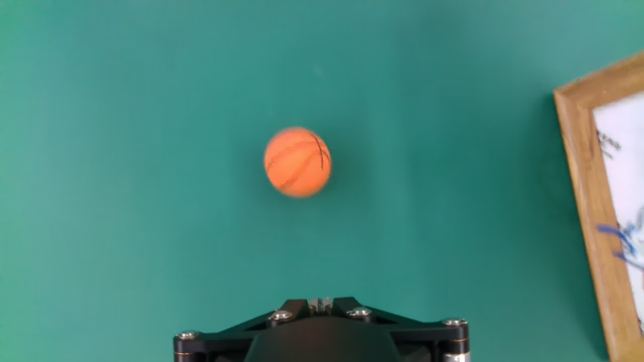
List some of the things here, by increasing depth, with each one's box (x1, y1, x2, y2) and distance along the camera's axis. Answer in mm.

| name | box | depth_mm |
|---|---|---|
| orange mini basketball | [265, 128, 331, 197] | 400 |
| wooden picture frame | [553, 51, 644, 362] | 430 |

